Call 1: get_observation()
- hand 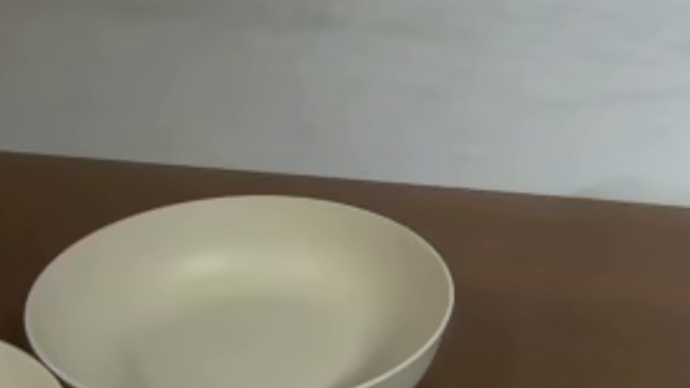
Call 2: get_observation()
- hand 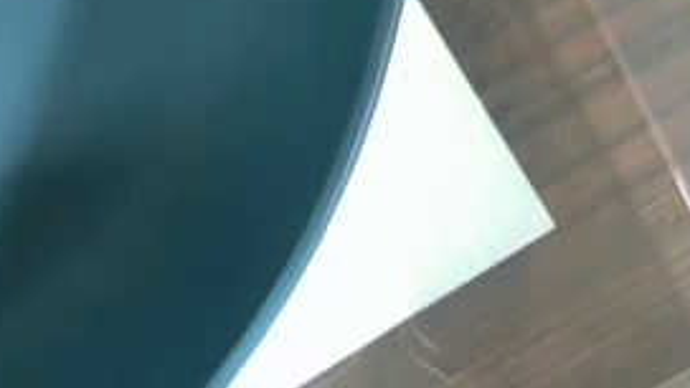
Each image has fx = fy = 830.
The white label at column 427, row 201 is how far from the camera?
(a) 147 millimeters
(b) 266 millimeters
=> a
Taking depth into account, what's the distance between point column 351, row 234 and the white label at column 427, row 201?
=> 15 millimeters.
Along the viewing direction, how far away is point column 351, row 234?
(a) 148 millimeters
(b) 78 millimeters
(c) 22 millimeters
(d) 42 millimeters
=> a
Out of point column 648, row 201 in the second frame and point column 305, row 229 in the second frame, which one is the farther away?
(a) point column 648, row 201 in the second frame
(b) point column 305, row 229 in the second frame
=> a
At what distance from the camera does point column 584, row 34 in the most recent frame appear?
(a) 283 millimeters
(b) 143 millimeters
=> b
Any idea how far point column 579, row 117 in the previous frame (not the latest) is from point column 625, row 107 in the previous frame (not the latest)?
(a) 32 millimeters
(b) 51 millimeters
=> a
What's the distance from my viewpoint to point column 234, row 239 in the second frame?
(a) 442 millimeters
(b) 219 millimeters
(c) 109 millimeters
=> c
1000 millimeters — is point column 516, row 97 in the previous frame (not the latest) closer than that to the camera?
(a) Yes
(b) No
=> a
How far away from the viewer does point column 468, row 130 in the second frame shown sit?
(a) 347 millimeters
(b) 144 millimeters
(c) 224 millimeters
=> b
